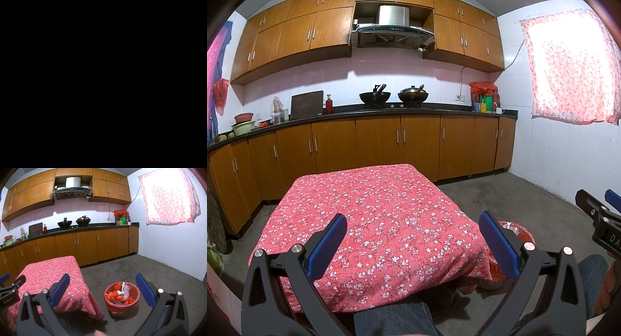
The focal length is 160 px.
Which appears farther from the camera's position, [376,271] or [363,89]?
[363,89]

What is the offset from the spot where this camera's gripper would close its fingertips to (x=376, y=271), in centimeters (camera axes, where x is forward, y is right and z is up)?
(9.6, -6.2, -14.3)

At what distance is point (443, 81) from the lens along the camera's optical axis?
6.192 feet

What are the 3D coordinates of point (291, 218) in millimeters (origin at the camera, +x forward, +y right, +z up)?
(328, -336, -140)

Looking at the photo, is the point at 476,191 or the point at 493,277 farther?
the point at 476,191

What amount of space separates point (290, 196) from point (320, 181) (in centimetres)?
15.1

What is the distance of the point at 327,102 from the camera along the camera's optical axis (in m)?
1.465

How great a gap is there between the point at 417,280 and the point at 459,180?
65.35 inches

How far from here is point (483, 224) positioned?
4.18 inches

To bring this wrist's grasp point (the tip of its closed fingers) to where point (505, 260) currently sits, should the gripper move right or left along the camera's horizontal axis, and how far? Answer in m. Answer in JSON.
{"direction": "right", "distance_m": 0.053}

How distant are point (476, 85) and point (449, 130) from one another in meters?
1.036

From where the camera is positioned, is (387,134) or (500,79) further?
(500,79)

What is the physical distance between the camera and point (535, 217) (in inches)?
39.95

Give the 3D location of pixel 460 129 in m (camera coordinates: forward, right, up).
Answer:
(1.529, 0.468, 0.387)

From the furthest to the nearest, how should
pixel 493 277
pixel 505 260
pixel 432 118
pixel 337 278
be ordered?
pixel 432 118, pixel 493 277, pixel 337 278, pixel 505 260

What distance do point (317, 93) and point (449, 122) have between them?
1.502 m

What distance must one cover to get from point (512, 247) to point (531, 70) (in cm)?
222.1

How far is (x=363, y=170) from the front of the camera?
0.677m

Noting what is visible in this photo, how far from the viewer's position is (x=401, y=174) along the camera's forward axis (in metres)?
0.641

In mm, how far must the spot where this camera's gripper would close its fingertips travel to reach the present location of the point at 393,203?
326

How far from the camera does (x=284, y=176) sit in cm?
111.4

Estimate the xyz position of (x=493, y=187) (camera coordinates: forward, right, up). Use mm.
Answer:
(1604, 891, -216)

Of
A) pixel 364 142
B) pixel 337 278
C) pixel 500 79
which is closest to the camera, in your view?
pixel 337 278

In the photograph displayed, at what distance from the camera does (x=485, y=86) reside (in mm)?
1844

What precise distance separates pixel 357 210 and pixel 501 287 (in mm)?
768

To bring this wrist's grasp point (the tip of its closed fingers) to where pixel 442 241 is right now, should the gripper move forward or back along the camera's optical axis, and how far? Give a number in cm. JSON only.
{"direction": "forward", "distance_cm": 16.7}

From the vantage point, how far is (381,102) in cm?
144.6
